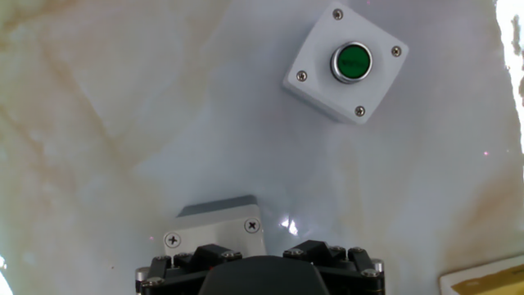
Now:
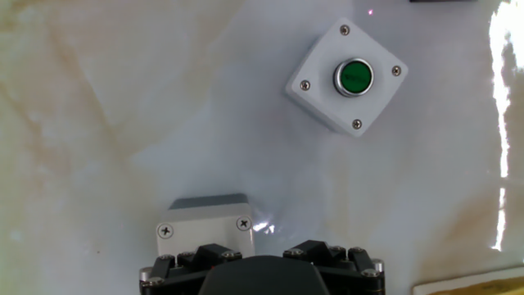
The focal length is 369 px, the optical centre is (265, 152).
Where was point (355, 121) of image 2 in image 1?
[358, 108]
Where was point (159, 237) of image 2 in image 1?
[166, 246]
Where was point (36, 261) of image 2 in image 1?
[49, 281]
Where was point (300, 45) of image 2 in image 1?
[295, 37]
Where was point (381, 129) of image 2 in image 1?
[388, 115]
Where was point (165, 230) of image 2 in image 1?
[172, 239]
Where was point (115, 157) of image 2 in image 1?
[118, 169]
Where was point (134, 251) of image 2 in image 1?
[146, 262]
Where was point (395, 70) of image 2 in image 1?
[394, 50]
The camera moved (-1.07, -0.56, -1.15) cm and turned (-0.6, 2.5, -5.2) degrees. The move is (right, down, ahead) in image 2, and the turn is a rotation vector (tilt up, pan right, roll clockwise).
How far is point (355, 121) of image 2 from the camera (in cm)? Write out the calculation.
In image 1: (358, 108)
Lens distortion: small
With the camera's turn undone = (358, 108) rotated by (0.6, -2.5, 5.2) degrees = (345, 112)
Disparity in x = 345 - 355 = -10 px
Pixels from centre = 345 - 265 = 80 px
Depth = (focal length * move right - pixels from centre * move ahead) / disparity = (369 * (-1.07) - 80 * (-1.15)) / (-10) = (-394.83 - (-92)) / (-10) = -302.83 / (-10) = 30.3 cm
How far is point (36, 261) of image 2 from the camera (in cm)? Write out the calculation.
In image 1: (49, 281)
Lens distortion: small
With the camera's turn undone = (49, 281) rotated by (0.6, -2.5, 5.2) degrees = (17, 259)
Disparity in x = 17 - 36 = -19 px
Pixels from centre = 17 - 265 = -248 px
Depth = (focal length * move right - pixels from centre * move ahead) / disparity = (369 * (-1.07) - (-248) * (-1.15)) / (-19) = (-394.83 - 285.2) / (-19) = -680.03 / (-19) = 35.8 cm
